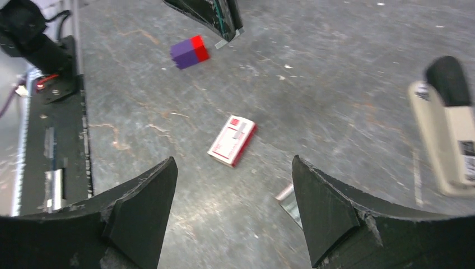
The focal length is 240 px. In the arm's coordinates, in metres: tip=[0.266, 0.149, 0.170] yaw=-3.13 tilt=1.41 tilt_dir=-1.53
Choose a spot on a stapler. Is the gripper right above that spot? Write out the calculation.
Stapler: at (439, 95)
Where the gripper would land: (260, 215)
Gap right in the image: about 0.207 m
Gap up in the image: about 0.109 m
Image right, in the arm's axes = (cos(yaw), sin(yaw)) = (cos(-3.13), sin(-3.13)) = (-1.000, -0.012)
Image up, in the arm's axes = (-sin(yaw), cos(yaw)) = (0.012, -1.000)
Move = gap right * image right + gap up * image up = 0.207 * (-1.000, -0.012) + 0.109 * (0.012, -1.000) = (-0.206, -0.111) m
Goal = tip + move = (0.266, 0.149) + (-0.206, -0.111) = (0.060, 0.038) m
Length of the move = sqrt((-0.206)^2 + (-0.111)^2) = 0.234 m
Lined up (within 0.02 m)? 0.234 >= 0.02, so no
